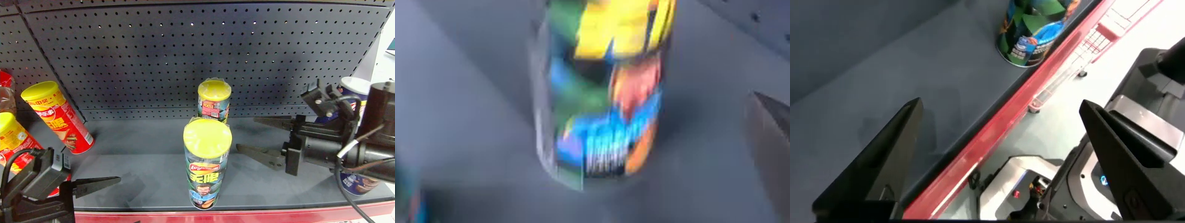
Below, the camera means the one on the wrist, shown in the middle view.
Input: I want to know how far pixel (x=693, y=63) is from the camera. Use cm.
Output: Its depth is about 31.4 cm.
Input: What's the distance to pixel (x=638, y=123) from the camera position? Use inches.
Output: 8.6 in from the camera.
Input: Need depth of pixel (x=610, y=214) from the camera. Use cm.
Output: Close to 25.4 cm.
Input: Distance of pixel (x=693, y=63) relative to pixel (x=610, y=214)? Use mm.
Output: Best guess: 114 mm.
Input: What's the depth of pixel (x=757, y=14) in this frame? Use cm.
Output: It's about 32.1 cm away.
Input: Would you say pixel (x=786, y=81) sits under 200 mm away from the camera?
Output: No
